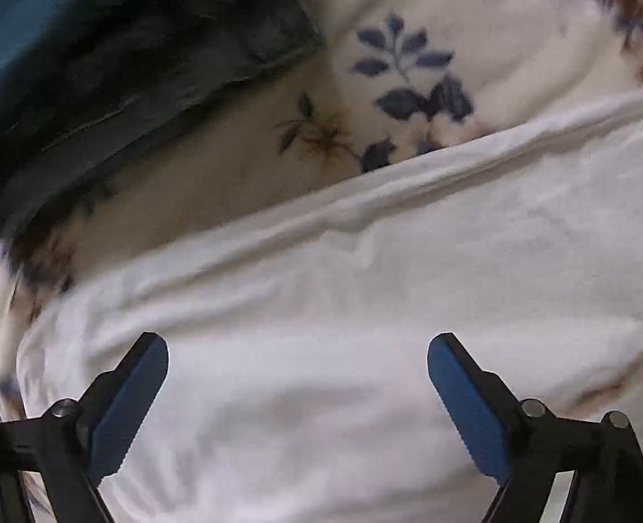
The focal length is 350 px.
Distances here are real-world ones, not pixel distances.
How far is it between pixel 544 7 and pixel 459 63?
0.08m

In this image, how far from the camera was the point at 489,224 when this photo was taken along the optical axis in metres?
0.13

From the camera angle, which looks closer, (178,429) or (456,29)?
(456,29)

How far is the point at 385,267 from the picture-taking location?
0.14 metres

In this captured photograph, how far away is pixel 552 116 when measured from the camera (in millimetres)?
125

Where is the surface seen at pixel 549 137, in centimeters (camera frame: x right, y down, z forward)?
(10.6, -5.4, 12.4)

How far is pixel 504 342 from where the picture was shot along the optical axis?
0.14m

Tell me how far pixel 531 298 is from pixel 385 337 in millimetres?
70

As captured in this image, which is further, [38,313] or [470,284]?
[38,313]

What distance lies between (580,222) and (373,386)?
0.413ft

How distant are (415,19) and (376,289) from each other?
0.13 m

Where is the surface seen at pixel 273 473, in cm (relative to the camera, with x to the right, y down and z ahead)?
(-2.5, 12.4, 17.2)

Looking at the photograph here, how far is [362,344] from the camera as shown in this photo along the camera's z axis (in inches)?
5.89

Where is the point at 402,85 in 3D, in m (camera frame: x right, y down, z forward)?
(0.039, -0.081, 0.142)

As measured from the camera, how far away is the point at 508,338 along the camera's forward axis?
14.0cm

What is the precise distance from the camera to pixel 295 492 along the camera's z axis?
0.17 meters

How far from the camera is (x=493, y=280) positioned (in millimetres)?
136

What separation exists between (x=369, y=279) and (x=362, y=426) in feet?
0.25

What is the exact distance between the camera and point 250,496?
0.589ft

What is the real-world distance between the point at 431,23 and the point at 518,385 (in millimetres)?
181
